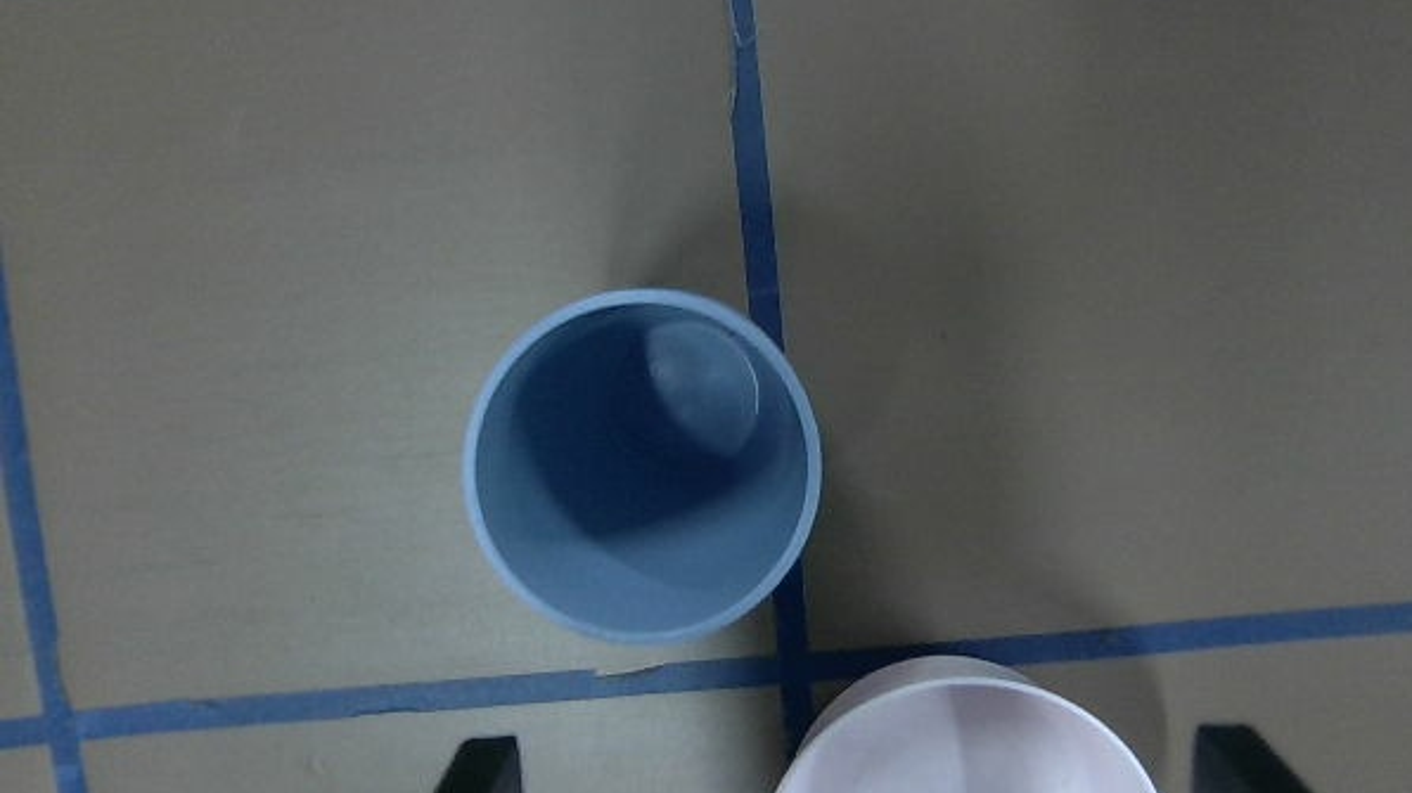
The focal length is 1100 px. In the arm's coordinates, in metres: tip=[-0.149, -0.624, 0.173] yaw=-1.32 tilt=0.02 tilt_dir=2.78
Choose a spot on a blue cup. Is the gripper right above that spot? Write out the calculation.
Blue cup: at (645, 446)
Going straight down, the gripper lands at: (811, 475)
Gap right in the picture: about -0.051 m
Gap up in the picture: about 0.011 m
Picture right, in the arm's axes = (cos(yaw), sin(yaw)) = (cos(-1.32), sin(-1.32)) = (0.248, -0.969)
Picture up, in the arm's axes = (-sin(yaw), cos(yaw)) = (0.969, 0.248)
Move = gap right * picture right + gap up * picture up = -0.051 * (0.248, -0.969) + 0.011 * (0.969, 0.248) = (-0.002, 0.052) m
Goal = tip + move = (-0.149, -0.624) + (-0.002, 0.052) = (-0.151, -0.572) m
Length of the move = sqrt((-0.002)^2 + 0.052^2) = 0.052 m
Lined up (within 0.02 m)? 0.052 >= 0.02, so no
